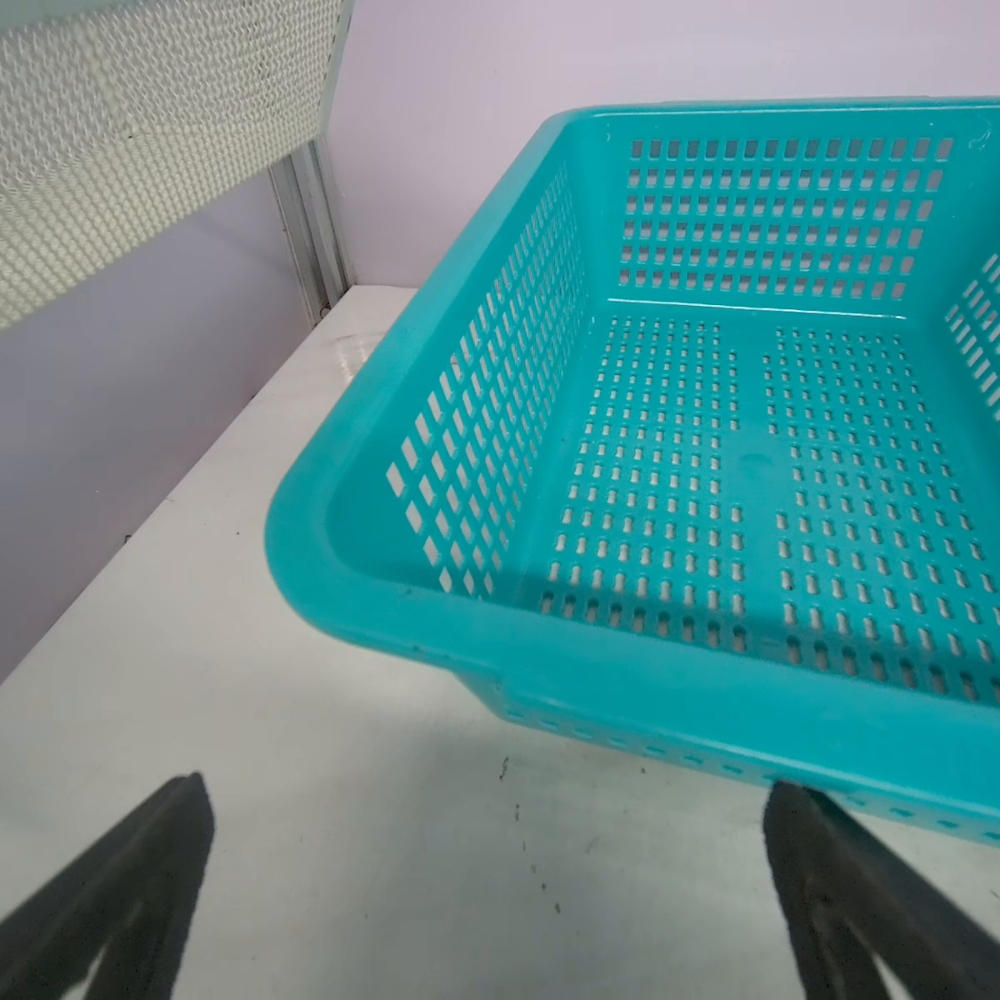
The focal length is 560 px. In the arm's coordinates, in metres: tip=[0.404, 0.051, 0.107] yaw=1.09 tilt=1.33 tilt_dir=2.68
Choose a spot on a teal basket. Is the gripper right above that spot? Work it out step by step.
Teal basket: at (809, 463)
Going straight down, the gripper lands at: (516, 960)
Offset right in the image: about 0.146 m
Offset up in the image: about 0.168 m
Image right, in the arm's axes = (cos(yaw), sin(yaw)) = (cos(1.09), sin(1.09)) = (0.462, 0.887)
Image up, in the arm's axes = (-sin(yaw), cos(yaw)) = (-0.887, 0.462)
Move = offset right * image right + offset up * image up = 0.146 * (0.462, 0.887) + 0.168 * (-0.887, 0.462) = (-0.082, 0.207) m
New position = tip + move = (0.404, 0.051) + (-0.082, 0.207) = (0.322, 0.258) m
Distance to move = sqrt((-0.082)^2 + 0.207^2) = 0.223 m
Lined up (within 0.02 m)? 0.223 >= 0.02, so no
